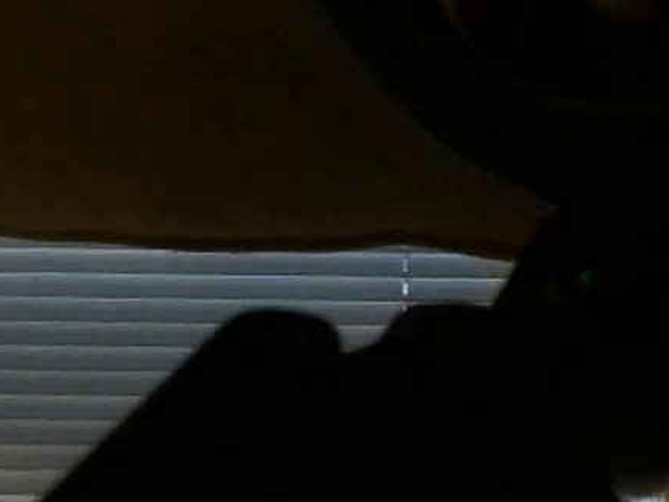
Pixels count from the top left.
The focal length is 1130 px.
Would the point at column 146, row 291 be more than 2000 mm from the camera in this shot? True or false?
False.
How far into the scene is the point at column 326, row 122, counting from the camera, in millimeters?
539 mm.
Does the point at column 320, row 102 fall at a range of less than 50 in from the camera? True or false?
True.
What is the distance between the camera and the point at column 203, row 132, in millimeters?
535 mm.
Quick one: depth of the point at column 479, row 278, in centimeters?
94.4 cm.
